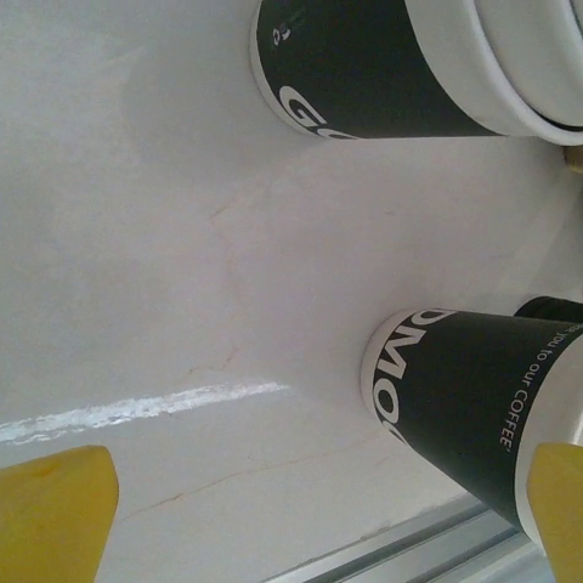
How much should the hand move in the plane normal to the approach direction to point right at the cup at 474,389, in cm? Move the gripper 5.5 cm to the right and 3.4 cm down.
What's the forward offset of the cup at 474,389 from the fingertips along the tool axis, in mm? 70 mm.
